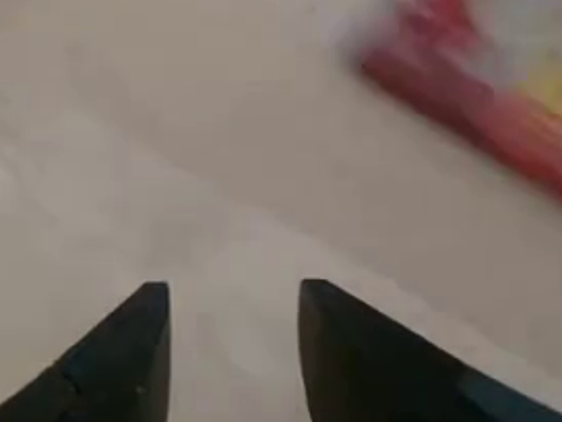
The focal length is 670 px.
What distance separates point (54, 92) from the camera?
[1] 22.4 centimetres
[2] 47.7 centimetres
[1]
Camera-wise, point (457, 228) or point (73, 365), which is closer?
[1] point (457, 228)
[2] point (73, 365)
[2]
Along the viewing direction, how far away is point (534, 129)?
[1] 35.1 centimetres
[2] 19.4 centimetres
[2]
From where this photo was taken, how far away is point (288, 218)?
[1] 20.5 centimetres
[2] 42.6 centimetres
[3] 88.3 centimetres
[1]
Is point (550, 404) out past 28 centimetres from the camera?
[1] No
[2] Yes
[1]
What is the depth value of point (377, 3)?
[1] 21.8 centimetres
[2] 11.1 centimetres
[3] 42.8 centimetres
[1]
